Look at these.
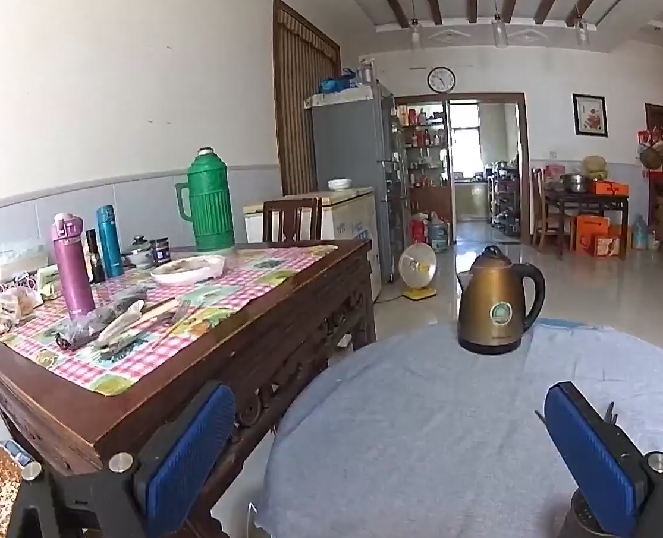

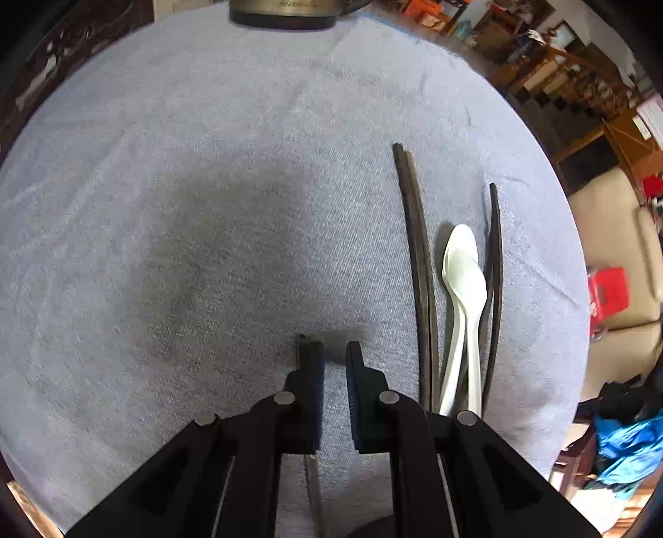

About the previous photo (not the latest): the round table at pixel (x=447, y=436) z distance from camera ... 0.52 meters
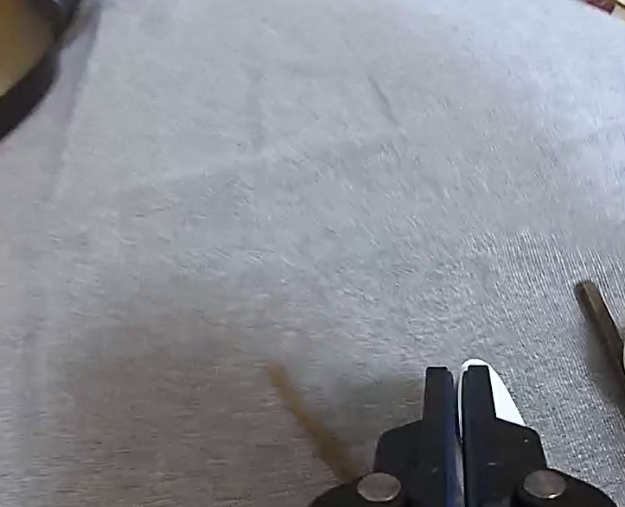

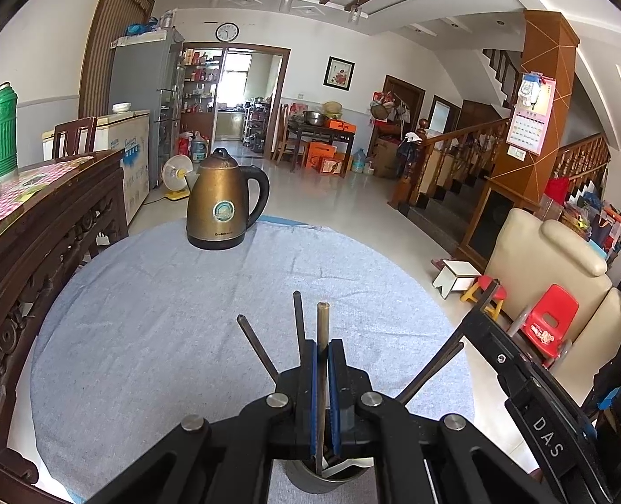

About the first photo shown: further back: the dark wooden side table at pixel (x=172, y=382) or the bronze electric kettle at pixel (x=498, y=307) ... the bronze electric kettle
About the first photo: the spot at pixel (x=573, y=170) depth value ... 3.86 meters
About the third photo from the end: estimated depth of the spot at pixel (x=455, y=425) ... 0.06 meters
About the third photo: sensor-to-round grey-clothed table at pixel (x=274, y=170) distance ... 0.25 meters
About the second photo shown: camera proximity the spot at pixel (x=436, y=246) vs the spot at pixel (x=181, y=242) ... the spot at pixel (x=181, y=242)
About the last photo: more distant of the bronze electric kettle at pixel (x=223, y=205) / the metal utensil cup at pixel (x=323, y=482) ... the bronze electric kettle
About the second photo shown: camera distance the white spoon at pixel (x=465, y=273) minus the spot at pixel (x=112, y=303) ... 0.05 meters
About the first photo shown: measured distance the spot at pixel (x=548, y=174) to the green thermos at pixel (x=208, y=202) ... 4.36 meters
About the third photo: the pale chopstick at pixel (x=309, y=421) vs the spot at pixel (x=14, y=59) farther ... the spot at pixel (x=14, y=59)
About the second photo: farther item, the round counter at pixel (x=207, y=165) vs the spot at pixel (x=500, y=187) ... the spot at pixel (x=500, y=187)
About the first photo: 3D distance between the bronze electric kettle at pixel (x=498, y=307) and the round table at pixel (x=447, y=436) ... 0.33 meters
